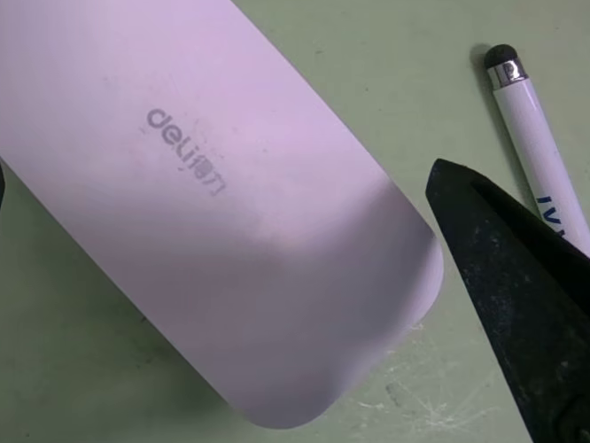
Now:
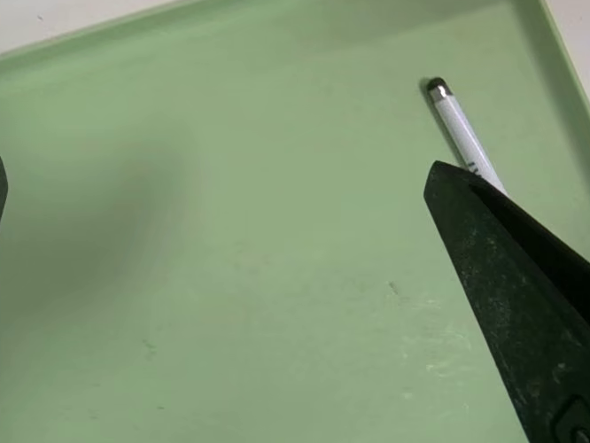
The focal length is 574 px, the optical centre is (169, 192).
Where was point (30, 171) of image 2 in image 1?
out of view
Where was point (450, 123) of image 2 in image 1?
[517, 123]
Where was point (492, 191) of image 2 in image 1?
on the gripper
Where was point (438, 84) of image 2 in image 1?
[507, 58]
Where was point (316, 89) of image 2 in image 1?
[300, 49]
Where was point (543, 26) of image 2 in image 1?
out of view
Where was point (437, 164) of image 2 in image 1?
on the gripper
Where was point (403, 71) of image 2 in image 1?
[449, 28]
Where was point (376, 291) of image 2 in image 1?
[363, 394]
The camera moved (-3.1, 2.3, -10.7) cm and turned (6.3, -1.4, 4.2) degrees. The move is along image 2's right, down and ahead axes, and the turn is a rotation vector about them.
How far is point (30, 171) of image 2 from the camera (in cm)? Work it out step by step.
Match in image 1: out of view, so can't triangulate
Depth ≈ 26.1 cm
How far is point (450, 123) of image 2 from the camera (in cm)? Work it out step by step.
Match in image 1: (517, 123)
Lens distortion: small
With the camera's turn undone = (517, 123) rotated by (-6.3, 1.4, -4.2) degrees = (529, 160)
Shift in x = 529 − 450 = 79 px
Pixels from centre = 529 − 169 = 360 px
Depth = (focal length × move right − pixels from centre × move ahead) / shift = (574 × (-3.1) − 360 × (-10.7)) / 79 = (-1779.4 − (-3852)) / 79 = 2072.6 / 79 = 26.2 cm
